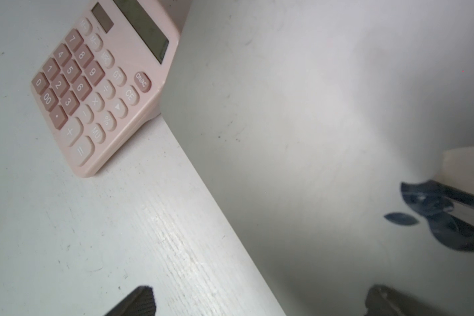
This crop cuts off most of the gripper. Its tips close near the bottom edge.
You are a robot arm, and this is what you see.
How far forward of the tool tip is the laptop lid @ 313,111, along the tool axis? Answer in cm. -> 3.5 centimeters.
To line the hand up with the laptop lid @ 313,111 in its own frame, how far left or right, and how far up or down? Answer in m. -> Right 0.025 meters and up 0.066 meters.
